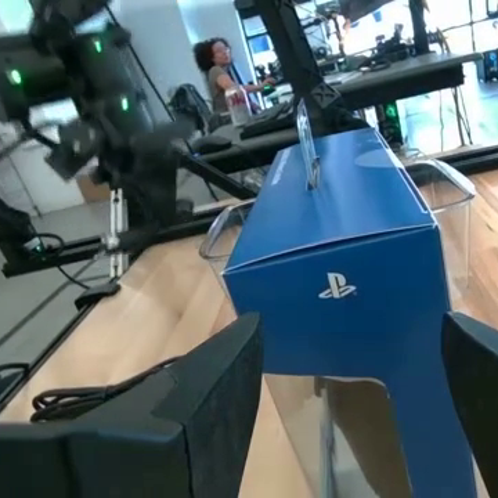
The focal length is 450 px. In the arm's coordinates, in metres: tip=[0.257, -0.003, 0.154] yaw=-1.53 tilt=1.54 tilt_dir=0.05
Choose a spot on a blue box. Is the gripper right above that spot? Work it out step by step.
Blue box: at (336, 269)
Spot straight below the gripper: below the picture
Gap right in the picture: about -0.003 m
Gap up in the picture: about 0.023 m
Picture right, in the arm's axes = (cos(yaw), sin(yaw)) = (cos(-1.53), sin(-1.53)) = (0.041, -0.999)
Picture up, in the arm's axes = (-sin(yaw), cos(yaw)) = (0.999, 0.041)
Move = gap right * picture right + gap up * picture up = -0.003 * (0.041, -0.999) + 0.023 * (0.999, 0.041) = (0.023, 0.004) m
Target = tip + move = (0.257, -0.003) + (0.023, 0.004) = (0.280, 0.001) m
Length of the move = sqrt(0.023^2 + 0.004^2) = 0.023 m
Lined up (within 0.02 m)? 0.023 >= 0.02, so no
